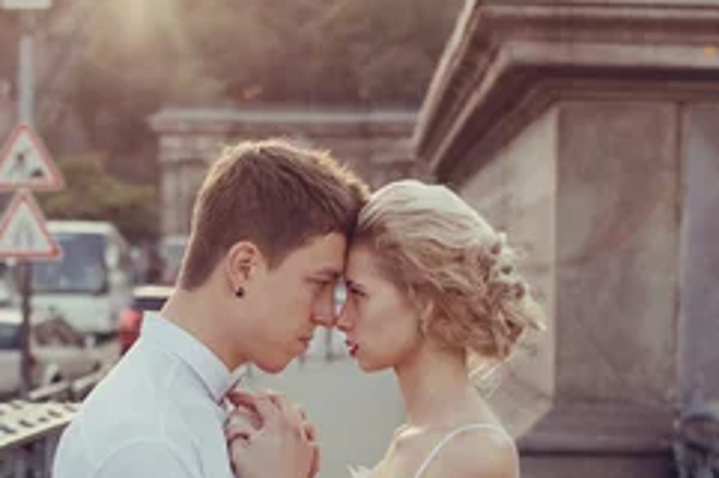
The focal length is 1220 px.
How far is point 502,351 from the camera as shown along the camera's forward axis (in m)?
2.28

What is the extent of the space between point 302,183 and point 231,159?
0.38 ft

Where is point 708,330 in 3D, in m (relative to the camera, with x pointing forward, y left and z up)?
(5.01, -1.45, -0.38)

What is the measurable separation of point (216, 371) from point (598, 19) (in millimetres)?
3372

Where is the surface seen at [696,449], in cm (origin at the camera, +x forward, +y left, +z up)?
(462, -130, -81)

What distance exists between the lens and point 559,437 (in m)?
4.90

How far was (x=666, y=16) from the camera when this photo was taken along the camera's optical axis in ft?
15.8

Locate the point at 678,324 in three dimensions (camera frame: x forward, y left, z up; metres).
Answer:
(5.02, -1.33, -0.35)

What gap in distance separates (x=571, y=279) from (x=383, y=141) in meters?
61.8

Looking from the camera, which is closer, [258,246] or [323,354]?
[258,246]

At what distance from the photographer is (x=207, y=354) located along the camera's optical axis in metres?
1.85

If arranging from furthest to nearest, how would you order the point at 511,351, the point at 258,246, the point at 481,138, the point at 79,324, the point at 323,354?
the point at 79,324 → the point at 323,354 → the point at 481,138 → the point at 511,351 → the point at 258,246

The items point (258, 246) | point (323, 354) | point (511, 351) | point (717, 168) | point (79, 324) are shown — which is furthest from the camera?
point (79, 324)

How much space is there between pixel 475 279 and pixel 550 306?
298 centimetres

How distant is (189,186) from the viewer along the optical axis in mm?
67217

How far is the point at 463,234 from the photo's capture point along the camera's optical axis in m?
2.19

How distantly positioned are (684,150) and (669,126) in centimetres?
12

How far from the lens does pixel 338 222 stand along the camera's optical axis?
1.98 meters

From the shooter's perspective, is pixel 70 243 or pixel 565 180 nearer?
pixel 565 180

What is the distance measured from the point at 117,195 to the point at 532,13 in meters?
58.6

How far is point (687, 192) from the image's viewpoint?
5039 mm

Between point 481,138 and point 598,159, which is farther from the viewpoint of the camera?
point 481,138

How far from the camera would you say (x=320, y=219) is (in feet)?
6.31
